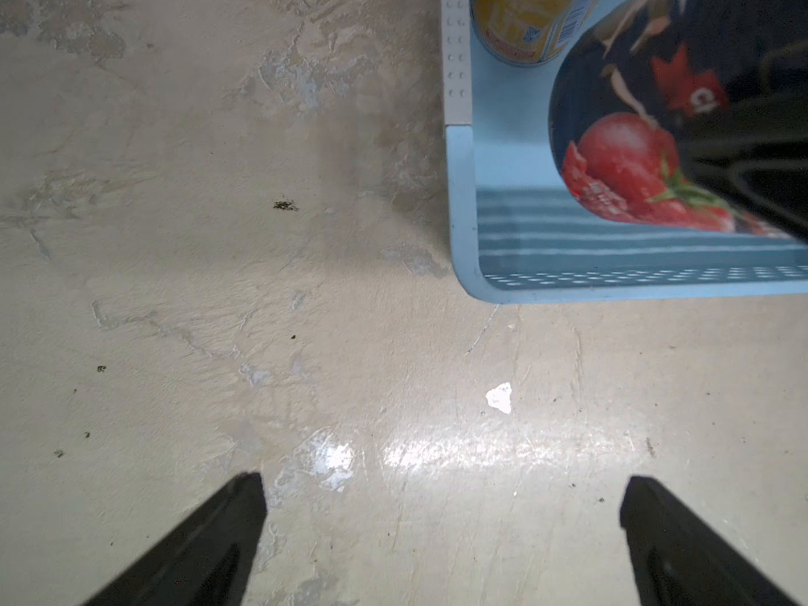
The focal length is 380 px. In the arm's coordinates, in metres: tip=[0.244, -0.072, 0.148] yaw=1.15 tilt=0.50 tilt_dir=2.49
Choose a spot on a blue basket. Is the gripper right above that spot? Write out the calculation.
Blue basket: pixel (535, 249)
Where the gripper would land: (424, 373)
Offset right in the picture ≈ 0.067 m
Offset up in the picture ≈ 0.070 m
Picture right, in the arm's axes = (cos(yaw), sin(yaw)) = (cos(1.15), sin(1.15)) = (0.408, 0.913)
Picture up, in the arm's axes = (-sin(yaw), cos(yaw)) = (-0.913, 0.408)
Move = offset right · picture right + offset up · picture up = 0.067 · (0.408, 0.913) + 0.070 · (-0.913, 0.408) = (-0.037, 0.090) m
Goal = tip + move = (0.244, -0.072) + (-0.037, 0.090) = (0.207, 0.018) m
Length of the move = √((-0.037)² + 0.090²) = 0.097 m
Lined up (within 0.02 m)? 0.097 ≥ 0.02, so no
